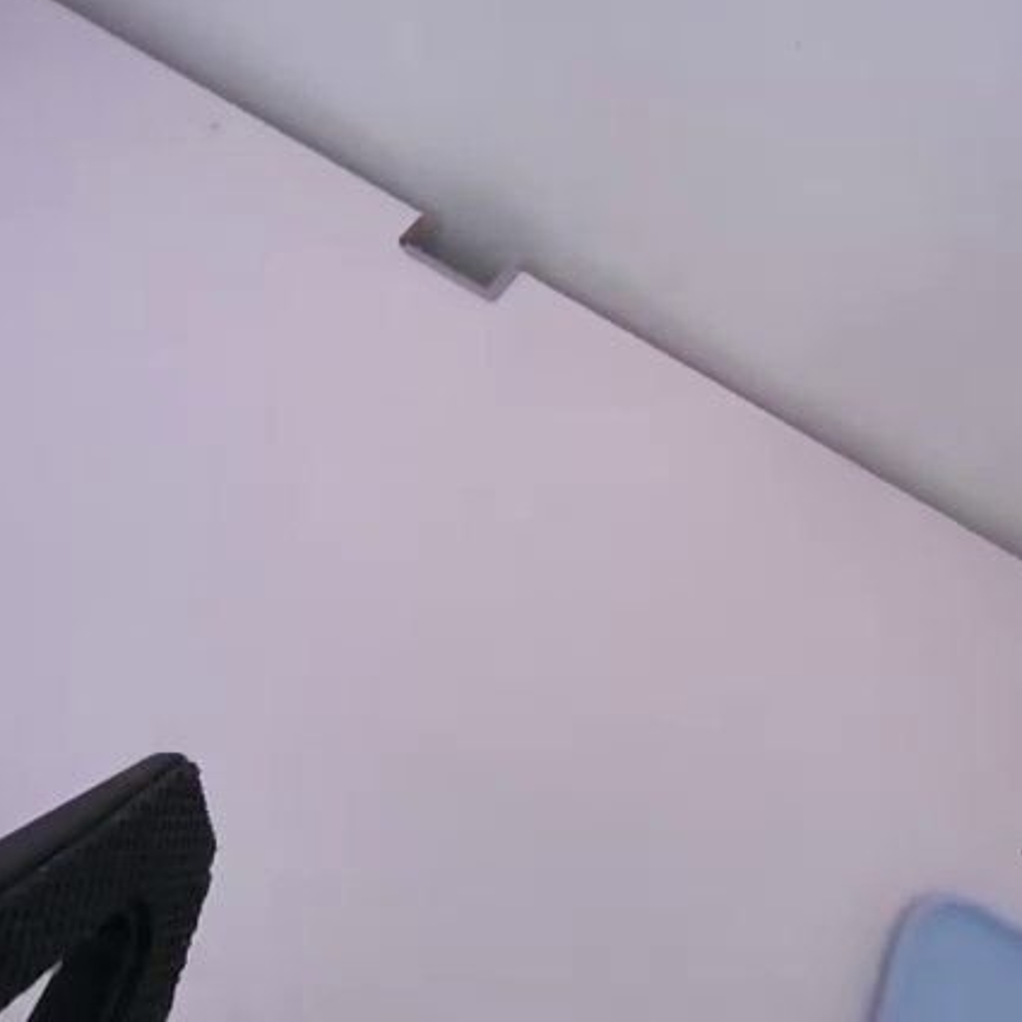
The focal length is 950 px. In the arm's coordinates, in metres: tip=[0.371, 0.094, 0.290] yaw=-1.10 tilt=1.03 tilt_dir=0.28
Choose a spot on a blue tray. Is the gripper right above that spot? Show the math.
Blue tray: at (987, 972)
Where the gripper would land: (410, 972)
Error right in the image ≈ 0.255 m
Error up in the image ≈ 0.003 m
Image right, in the arm's axes = (cos(yaw), sin(yaw)) = (cos(-1.10), sin(-1.10)) = (0.454, -0.891)
Image up, in the arm's axes = (-sin(yaw), cos(yaw)) = (0.891, 0.454)
Move = error right × image right + error up × image up = 0.255 × (0.454, -0.891) + 0.003 × (0.891, 0.454) = (0.118, -0.226) m
Target = tip + move = (0.371, 0.094) + (0.118, -0.226) = (0.489, -0.132) m
Length of the move = √(0.118² + (-0.226)²) = 0.255 m
Lined up (within 0.02 m)? 0.255 ≥ 0.02, so no
